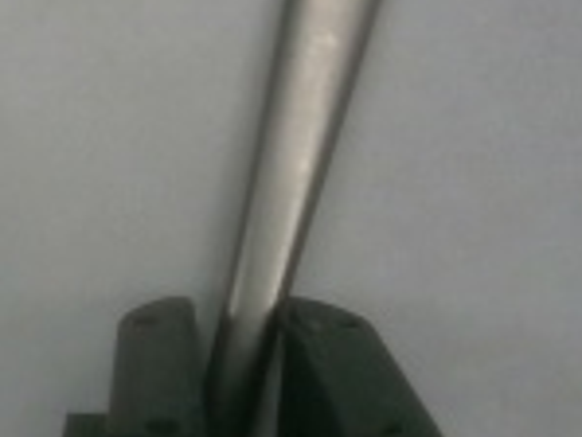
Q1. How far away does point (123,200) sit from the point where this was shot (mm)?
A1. 108 millimetres

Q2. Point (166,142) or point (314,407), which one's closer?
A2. Point (314,407)

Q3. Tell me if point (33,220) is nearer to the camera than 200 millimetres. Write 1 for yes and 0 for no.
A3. 1

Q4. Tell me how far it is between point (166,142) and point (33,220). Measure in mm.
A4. 20 millimetres

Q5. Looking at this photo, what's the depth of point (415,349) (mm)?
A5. 112 millimetres

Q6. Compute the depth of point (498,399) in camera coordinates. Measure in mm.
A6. 113 millimetres

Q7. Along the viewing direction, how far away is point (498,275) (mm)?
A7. 113 millimetres

